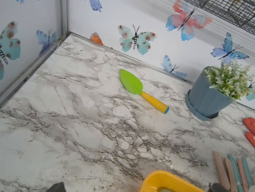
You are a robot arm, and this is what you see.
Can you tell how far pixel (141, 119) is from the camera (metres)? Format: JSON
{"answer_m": 0.427}

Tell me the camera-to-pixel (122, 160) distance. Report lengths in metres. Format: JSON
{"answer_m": 0.339}

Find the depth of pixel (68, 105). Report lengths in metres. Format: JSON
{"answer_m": 0.388}

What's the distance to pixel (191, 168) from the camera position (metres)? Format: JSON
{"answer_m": 0.376}

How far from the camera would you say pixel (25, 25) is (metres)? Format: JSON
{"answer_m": 0.435}

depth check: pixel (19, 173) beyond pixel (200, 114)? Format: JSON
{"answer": false}

